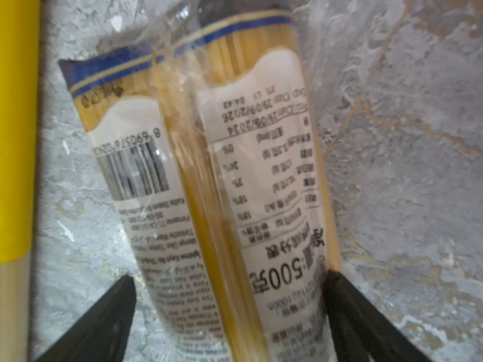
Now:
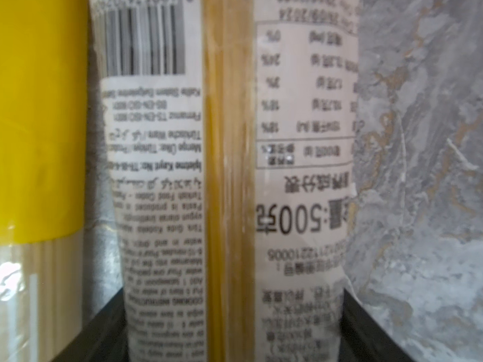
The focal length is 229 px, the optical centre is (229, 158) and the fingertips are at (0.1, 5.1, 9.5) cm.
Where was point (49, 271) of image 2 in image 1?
out of view
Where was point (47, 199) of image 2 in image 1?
out of view
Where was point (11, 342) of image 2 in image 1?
out of view
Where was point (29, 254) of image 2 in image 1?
out of view
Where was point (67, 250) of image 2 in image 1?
[10, 271]
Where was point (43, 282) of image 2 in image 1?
out of view
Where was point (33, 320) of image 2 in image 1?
out of view
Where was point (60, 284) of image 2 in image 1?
[6, 291]
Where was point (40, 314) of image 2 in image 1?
out of view
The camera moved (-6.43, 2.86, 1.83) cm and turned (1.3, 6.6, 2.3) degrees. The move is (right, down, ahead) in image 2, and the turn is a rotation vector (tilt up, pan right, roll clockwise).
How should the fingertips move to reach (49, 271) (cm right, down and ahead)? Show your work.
In image 1: out of view, so can't triangulate
Depth ≈ 8.3 cm
Right of the camera ≈ -6.5 cm
Down from the camera ≈ 3.8 cm
From the fingertips = (right, down, depth) - fingertips = (-6.5, 3.8, 8.3) - (0.1, 5.1, 9.5) = (-6.6, -1.3, -1.2) cm
Would closing now pinch that exact spot? no
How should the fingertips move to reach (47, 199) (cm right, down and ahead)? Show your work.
In image 1: out of view, so can't triangulate
Depth ≈ 7.8 cm
Right of the camera = (x - centre x) · depth / focal length = (47 - 229) · 7.8 / 229 = -6.2 cm
Down from the camera = (y - centre y) · depth / focal length = (199 - 158) · 7.8 / 229 = 1.4 cm
From the fingertips = (right, down, depth) - fingertips = (-6.2, 1.4, 7.8) - (0.1, 5.1, 9.5) = (-6.3, -3.7, -1.7) cm
Would closing now pinch that exact spot? no
